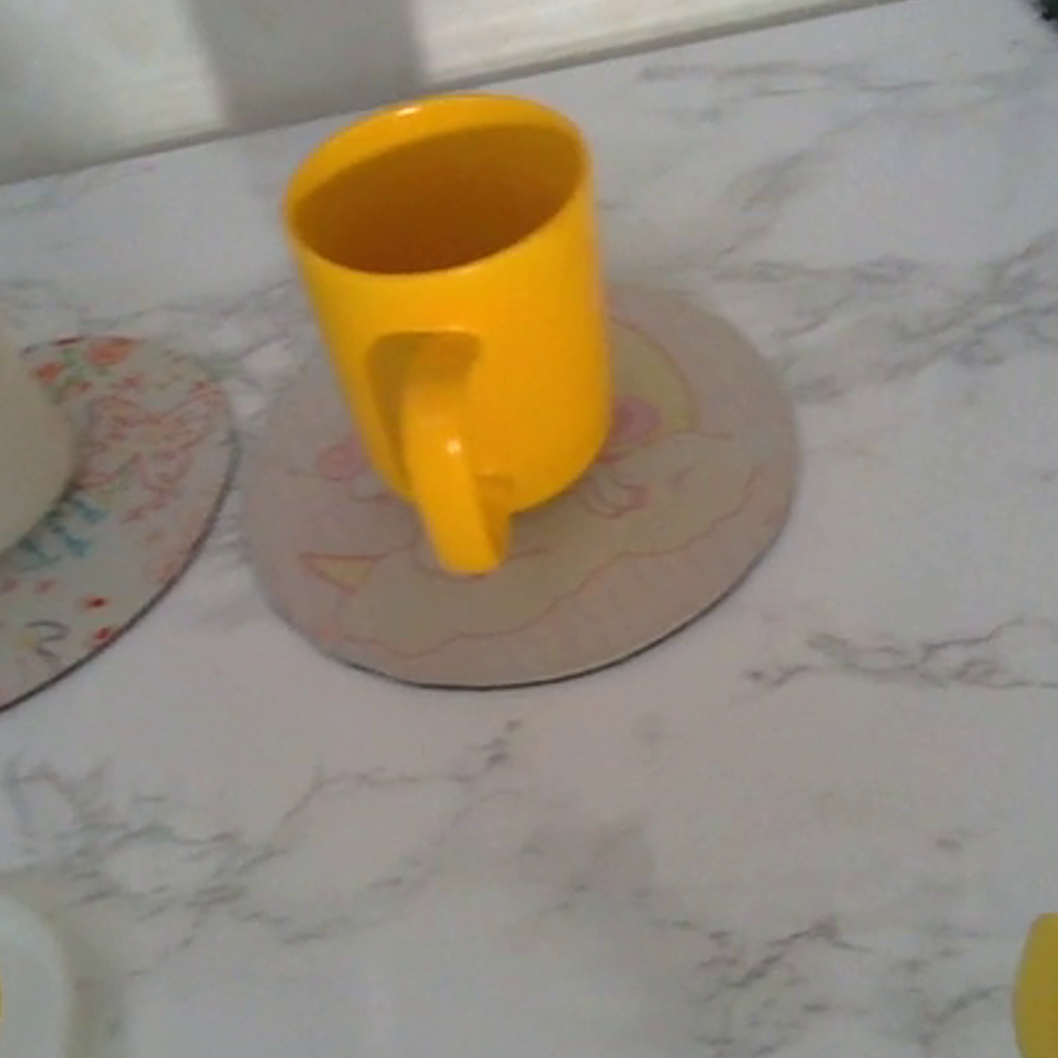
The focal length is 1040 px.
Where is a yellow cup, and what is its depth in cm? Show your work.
Location: (436, 222)
Endpoints: (406, 106), (546, 498)
Size in the image = √((546 - 406)² + (498 - 106)²) = 416 px
Actual size ≈ 11.6 cm
Depth = focal length × actual size / size in the image = 1040 × 11.6 / 416 = 29.0 cm
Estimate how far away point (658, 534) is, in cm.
30.9
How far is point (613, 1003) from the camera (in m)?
0.232
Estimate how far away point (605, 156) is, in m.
0.438
